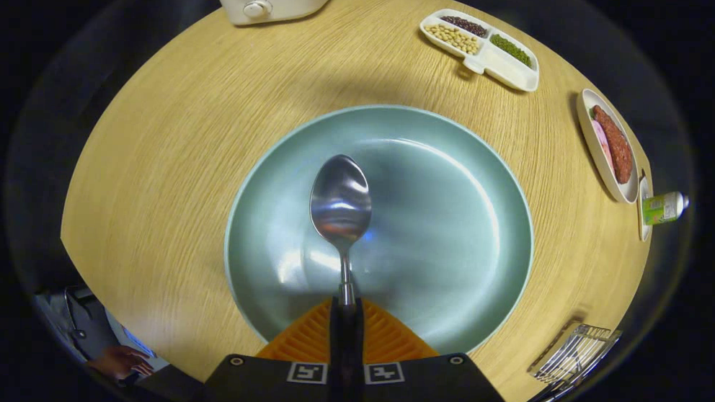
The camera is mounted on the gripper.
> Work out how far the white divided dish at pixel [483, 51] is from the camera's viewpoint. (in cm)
20.5
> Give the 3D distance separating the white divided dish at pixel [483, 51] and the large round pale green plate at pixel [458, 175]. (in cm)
21.2
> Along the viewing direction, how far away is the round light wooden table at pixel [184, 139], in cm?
17.5
